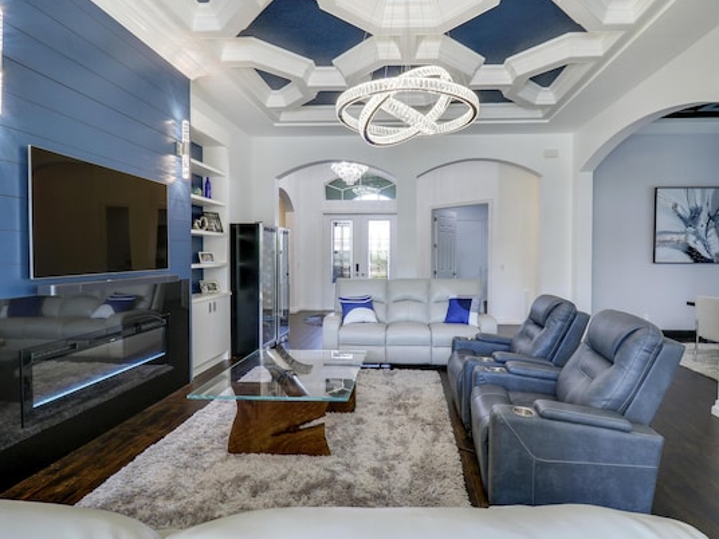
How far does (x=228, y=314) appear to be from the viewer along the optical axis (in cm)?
521

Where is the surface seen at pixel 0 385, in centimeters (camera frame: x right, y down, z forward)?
(-188, 61, 232)

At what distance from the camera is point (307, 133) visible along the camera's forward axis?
19.5ft

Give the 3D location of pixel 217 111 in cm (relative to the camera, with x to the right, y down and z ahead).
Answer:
(-168, -188, 510)

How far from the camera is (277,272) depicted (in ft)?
20.1

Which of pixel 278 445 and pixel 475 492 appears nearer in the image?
pixel 475 492

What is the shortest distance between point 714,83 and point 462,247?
266 inches

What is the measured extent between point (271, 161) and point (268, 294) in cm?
196

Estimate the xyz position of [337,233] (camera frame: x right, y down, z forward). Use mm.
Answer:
(-491, -823, 9720)

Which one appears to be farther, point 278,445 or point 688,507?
point 278,445

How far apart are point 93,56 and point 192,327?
2478 millimetres

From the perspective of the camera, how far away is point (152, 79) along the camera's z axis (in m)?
3.61

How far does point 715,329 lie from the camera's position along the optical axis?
4422mm

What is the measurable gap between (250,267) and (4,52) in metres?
3.34

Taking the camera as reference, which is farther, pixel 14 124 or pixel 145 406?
pixel 145 406

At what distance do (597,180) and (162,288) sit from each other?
596 cm

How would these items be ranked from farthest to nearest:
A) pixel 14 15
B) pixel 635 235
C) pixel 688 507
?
pixel 635 235, pixel 14 15, pixel 688 507

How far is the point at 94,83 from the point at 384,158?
371 centimetres

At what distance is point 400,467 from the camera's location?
244 centimetres

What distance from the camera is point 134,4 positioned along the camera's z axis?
3097 millimetres

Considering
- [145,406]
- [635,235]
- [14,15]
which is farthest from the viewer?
[635,235]

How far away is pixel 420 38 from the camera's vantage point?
11.9 feet

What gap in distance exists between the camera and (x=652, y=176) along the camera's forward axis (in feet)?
19.3
